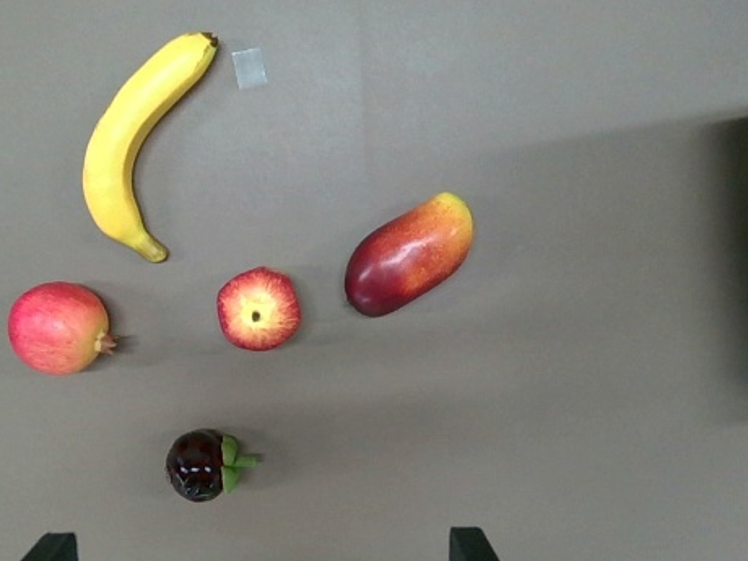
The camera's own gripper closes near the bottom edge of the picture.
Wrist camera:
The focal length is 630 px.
What left-right shift would put the TCP in line with the apple at (257, 303)? Measure in cm. Reply in plain English.

With respect to the gripper tips, the lateral displacement of the apple at (257, 303) is 2.9 centimetres left.

sideways offset the curved yellow banana vs gripper
Measure in cm. Reply in plain English.

The sideways correction needed to align the end effector with the curved yellow banana is 10.6 centimetres left.

How far in the gripper's pointing direction does the curved yellow banana lie beyond the fingertips? Measure in cm. Reply in plain English.

The curved yellow banana lies ahead of the gripper tips, along the gripper axis, by 35.0 centimetres.

From where this photo was taken, how far away is the apple at (257, 303)? Measure in cm. Reply in plain English.

The apple at (257, 303) appears at a camera distance of 49.5 centimetres.

